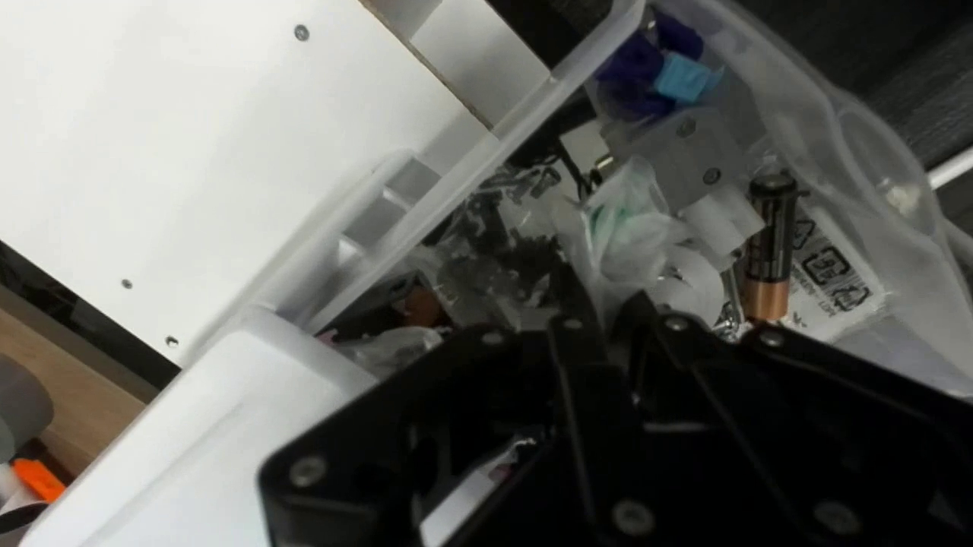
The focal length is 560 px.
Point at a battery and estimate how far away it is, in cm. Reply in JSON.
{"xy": [768, 247], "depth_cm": 17.5}
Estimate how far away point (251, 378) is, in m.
0.162
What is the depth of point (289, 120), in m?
0.318
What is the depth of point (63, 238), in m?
0.384
